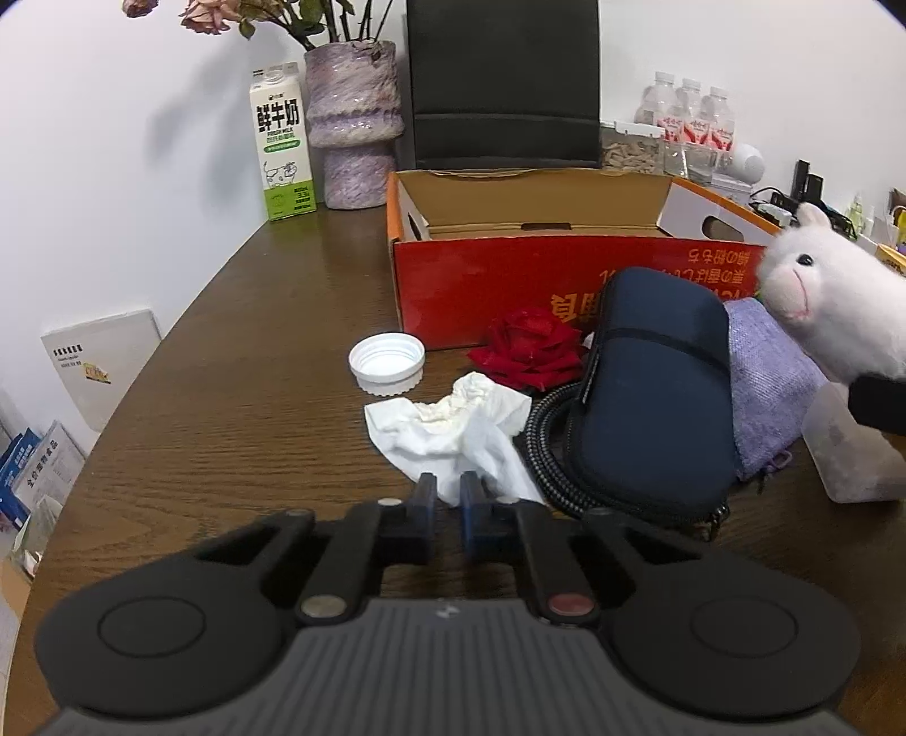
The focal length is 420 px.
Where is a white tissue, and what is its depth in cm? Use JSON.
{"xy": [454, 435], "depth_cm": 17.2}
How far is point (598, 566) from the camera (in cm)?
7.8
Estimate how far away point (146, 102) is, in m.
0.472
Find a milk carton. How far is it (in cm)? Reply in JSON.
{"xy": [281, 141], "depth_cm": 48.6}
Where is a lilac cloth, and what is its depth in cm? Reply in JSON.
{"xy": [775, 379], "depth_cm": 19.1}
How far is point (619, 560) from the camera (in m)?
0.070
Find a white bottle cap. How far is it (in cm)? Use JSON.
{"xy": [385, 364], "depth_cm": 22.3}
